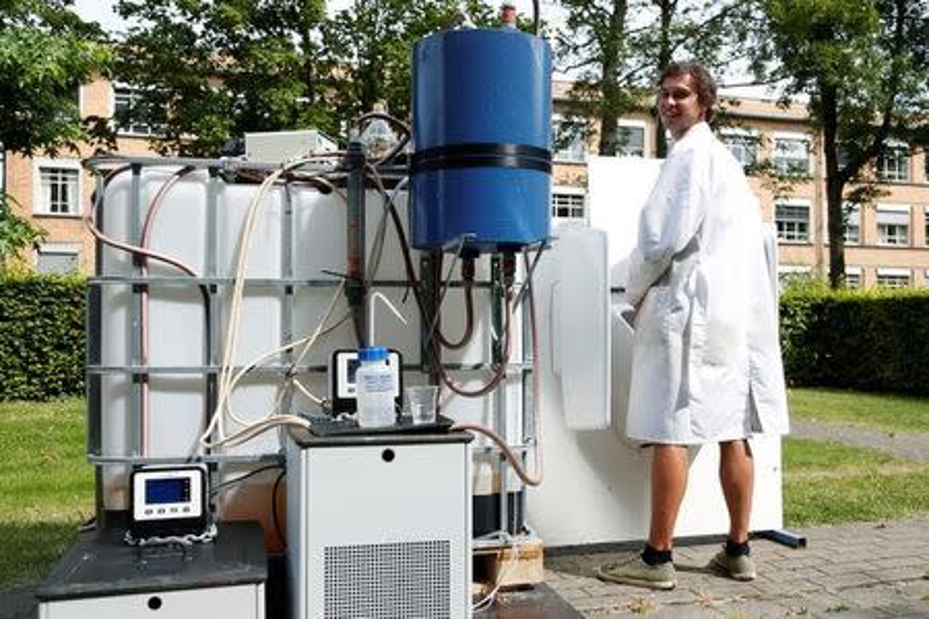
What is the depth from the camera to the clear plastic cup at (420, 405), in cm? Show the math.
Edge pixels: (422, 385), (422, 424)
Physical size across the view ≈ 11.5 cm
Size in the image = 424 - 385 = 39 px
Focal length ≈ 880 px
Distance = focal length × physical size / size in the image = 880 × 11.5 / 39 = 259.5 cm
